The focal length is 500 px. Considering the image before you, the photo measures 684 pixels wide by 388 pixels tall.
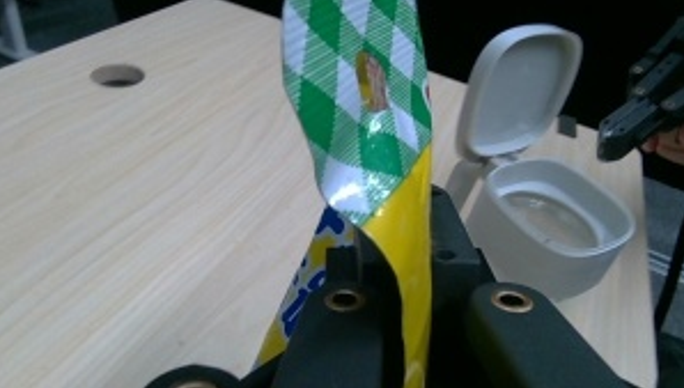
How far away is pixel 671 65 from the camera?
319 millimetres

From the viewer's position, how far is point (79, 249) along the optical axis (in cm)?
33.0

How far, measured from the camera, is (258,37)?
622 millimetres

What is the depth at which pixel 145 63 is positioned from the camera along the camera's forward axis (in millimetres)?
532

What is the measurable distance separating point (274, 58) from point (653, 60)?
39.3 cm

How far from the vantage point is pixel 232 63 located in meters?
0.563

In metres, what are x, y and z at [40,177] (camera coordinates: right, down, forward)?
(-0.225, -0.012, 0.375)

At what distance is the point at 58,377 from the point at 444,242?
0.257 meters

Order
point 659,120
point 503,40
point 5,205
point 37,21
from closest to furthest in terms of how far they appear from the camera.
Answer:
point 503,40 < point 659,120 < point 5,205 < point 37,21

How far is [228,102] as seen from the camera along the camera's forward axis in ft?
1.631

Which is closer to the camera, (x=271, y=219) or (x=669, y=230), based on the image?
(x=271, y=219)

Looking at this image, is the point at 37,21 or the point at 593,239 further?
the point at 37,21

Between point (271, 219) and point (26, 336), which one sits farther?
point (271, 219)

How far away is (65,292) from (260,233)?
128 mm

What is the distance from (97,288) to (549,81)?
30.1 cm

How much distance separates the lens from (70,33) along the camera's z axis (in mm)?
2030

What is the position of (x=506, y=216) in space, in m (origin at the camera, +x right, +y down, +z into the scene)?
(0.087, 0.012, 0.261)

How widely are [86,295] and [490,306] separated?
0.295 metres

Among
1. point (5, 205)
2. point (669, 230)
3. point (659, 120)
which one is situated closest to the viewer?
point (659, 120)

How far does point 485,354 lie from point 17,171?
1.340ft

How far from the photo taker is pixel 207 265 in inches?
13.23

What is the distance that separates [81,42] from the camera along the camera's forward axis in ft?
1.791

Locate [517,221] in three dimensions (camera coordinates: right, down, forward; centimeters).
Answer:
(9.1, 1.4, 25.7)
